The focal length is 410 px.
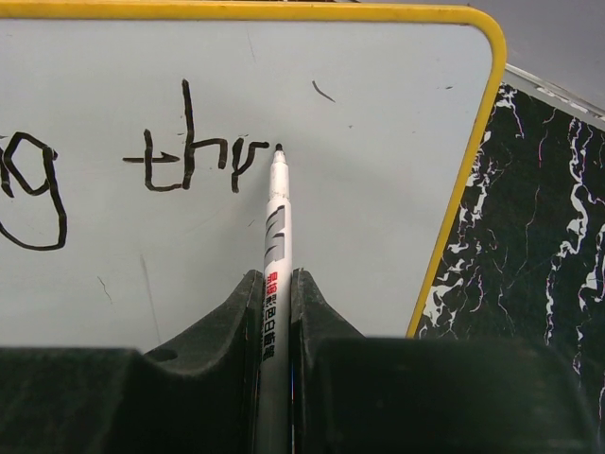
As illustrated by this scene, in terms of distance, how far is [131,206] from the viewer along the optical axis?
19.1 cm

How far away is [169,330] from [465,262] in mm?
298

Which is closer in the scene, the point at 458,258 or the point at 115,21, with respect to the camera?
the point at 115,21

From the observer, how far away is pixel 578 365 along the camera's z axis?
0.404m

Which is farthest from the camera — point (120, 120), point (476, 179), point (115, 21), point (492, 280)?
point (476, 179)

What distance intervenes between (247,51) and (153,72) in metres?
0.037

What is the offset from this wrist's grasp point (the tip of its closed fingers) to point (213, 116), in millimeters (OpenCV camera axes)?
(-29, -65, 22)

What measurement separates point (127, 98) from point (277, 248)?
0.087 m

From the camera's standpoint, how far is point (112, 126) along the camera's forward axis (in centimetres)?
16.7

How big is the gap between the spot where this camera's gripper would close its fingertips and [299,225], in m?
0.066

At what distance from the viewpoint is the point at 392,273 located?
24.1cm

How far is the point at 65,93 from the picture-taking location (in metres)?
0.156

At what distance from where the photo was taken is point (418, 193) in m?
0.208

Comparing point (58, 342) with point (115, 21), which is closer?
point (115, 21)

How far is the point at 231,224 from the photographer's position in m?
0.206

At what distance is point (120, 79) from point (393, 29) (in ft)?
0.353

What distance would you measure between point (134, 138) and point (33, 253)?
8.4 centimetres

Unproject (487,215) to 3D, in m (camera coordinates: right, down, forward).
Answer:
(0.196, -0.013, 0.434)

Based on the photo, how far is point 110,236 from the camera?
20.0 cm

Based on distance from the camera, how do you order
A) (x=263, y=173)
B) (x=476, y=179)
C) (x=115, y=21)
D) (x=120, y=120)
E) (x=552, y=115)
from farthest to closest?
(x=552, y=115) > (x=476, y=179) > (x=263, y=173) > (x=120, y=120) > (x=115, y=21)

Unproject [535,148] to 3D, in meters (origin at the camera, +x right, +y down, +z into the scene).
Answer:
(0.269, -0.090, 0.472)

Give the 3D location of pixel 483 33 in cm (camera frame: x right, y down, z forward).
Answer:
(7.3, -7.8, 16.5)

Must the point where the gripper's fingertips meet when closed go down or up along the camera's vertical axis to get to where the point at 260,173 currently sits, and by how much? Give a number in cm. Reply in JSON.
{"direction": "up", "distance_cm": 4.4}

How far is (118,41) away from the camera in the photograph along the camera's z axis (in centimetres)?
14.8

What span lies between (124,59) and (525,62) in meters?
0.516

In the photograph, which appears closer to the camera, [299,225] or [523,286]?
[299,225]

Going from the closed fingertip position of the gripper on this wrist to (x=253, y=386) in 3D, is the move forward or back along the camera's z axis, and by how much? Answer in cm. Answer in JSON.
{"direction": "back", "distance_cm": 4.6}
